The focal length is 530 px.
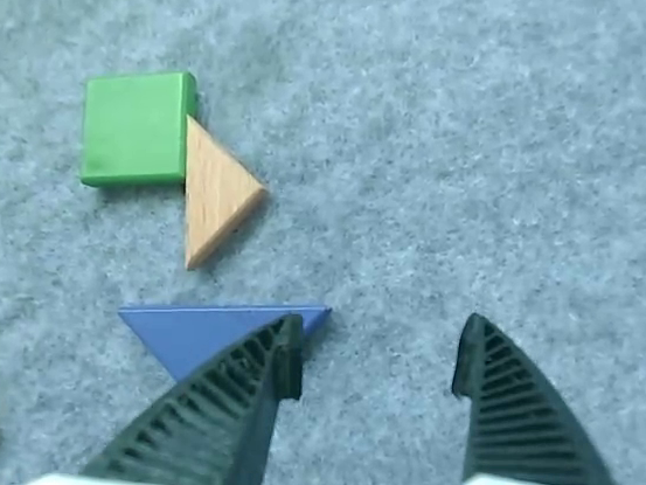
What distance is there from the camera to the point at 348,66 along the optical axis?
16.7cm

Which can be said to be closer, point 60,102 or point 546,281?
point 546,281

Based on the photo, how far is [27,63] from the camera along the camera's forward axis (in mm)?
189

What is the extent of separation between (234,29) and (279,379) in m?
0.120

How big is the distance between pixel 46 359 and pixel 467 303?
13.7 cm

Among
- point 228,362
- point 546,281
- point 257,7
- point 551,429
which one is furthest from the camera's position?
point 257,7

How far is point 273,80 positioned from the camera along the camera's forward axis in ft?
0.562

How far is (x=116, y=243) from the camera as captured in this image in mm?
176

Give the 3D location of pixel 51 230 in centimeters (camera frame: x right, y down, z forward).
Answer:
(-9.1, -0.4, 18.1)

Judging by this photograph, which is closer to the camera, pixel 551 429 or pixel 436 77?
pixel 551 429

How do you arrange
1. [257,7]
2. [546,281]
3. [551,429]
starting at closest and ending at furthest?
[551,429]
[546,281]
[257,7]

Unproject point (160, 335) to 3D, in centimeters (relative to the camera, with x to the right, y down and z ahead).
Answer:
(-4.9, 2.8, 16.1)

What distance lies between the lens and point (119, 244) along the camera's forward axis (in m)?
0.176

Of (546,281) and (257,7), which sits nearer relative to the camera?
(546,281)

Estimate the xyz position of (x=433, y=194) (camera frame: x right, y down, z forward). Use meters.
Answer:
(0.034, -0.015, 0.159)

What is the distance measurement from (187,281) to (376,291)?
0.199 feet

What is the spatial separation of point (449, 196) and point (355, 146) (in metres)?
0.033

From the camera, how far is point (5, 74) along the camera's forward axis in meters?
0.190

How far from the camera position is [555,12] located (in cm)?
15.7

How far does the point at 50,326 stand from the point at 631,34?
0.665 feet

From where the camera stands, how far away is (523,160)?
0.509ft

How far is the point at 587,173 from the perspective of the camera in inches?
5.98

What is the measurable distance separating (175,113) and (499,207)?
10.4 cm
